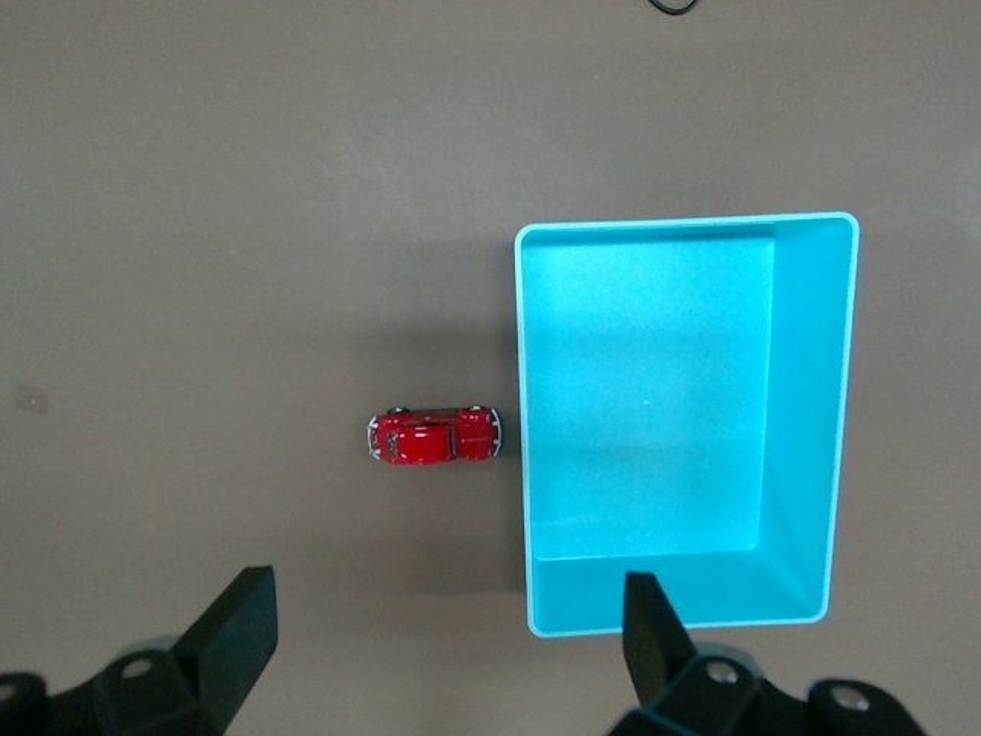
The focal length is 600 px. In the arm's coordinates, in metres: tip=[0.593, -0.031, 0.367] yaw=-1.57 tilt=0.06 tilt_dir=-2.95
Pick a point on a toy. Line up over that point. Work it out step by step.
Toy: at (434, 437)
Spot straight below the gripper: (473, 367)
Offset right in the image ≈ -0.033 m
Offset up in the image ≈ -0.053 m
Image right, in the arm's axes = (cos(yaw), sin(yaw)) = (cos(-1.57), sin(-1.57)) = (0.001, -1.000)
Image up, in the arm's axes = (-sin(yaw), cos(yaw)) = (1.000, 0.001)
Move = offset right × image right + offset up × image up = -0.033 × (0.001, -1.000) + (-0.053) × (1.000, 0.001) = (-0.053, 0.033) m
Goal = tip + move = (0.593, -0.031) + (-0.053, 0.033) = (0.540, 0.002) m
Distance to move = √((-0.053)² + 0.033²) = 0.062 m
Lined up already (within 0.02 m)? 0.062 ≥ 0.02, so no
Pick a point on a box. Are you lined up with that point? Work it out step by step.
Box: at (805, 460)
Spot straight below the gripper: (473, 367)
Offset right in the image ≈ 0.270 m
Offset up in the image ≈ -0.070 m
Image right, in the arm's axes = (cos(yaw), sin(yaw)) = (cos(-1.57), sin(-1.57)) = (0.001, -1.000)
Image up, in the arm's axes = (-sin(yaw), cos(yaw)) = (1.000, 0.001)
Move = offset right × image right + offset up × image up = 0.270 × (0.001, -1.000) + (-0.070) × (1.000, 0.001) = (-0.070, -0.270) m
Goal = tip + move = (0.593, -0.031) + (-0.070, -0.270) = (0.523, -0.301) m
Distance to move = √((-0.070)² + (-0.270)²) = 0.279 m
Lined up (within 0.02 m)? 0.279 ≥ 0.02, so no
